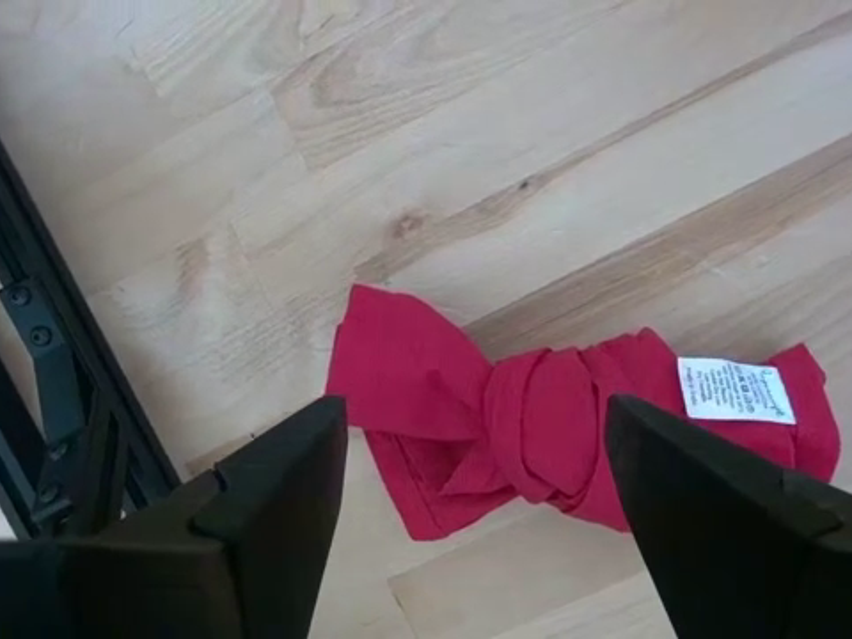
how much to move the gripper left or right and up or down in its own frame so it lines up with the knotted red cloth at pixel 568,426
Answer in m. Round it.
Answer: right by 0.04 m; down by 0.06 m
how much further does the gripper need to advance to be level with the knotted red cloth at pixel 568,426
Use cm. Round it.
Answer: roughly 10 cm
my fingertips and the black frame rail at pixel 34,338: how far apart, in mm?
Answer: roughly 236 mm
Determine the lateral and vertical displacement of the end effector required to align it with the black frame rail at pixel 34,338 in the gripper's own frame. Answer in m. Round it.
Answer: left by 0.19 m; down by 0.04 m
